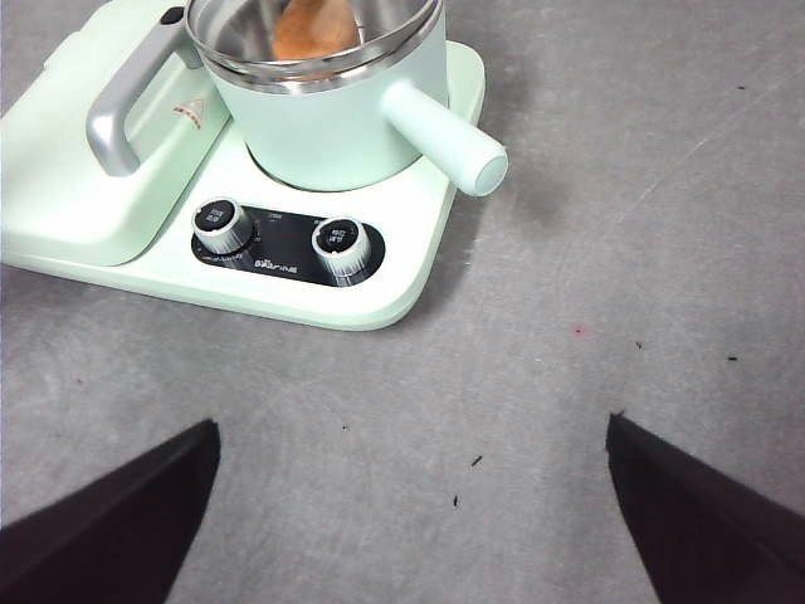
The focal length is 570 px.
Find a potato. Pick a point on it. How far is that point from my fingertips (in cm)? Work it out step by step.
Where the fingertips would meet: pixel (417, 436), depth ≈ 12.3 cm
Potato: pixel (315, 28), depth ≈ 35.2 cm
Ahead = object depth − fingertip depth = 35.2 − 12.3 = 22.9 cm
Right of the fingertips ≈ -6.1 cm
Down from the fingertips ≈ -19.8 cm
Straight-line distance = √(ahead² + right² + down²) = √(22.9² + (-6.1)² + (-19.8)²) = 30.9 cm
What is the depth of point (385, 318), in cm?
34.6
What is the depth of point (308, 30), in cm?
35.3
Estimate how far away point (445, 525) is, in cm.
31.8
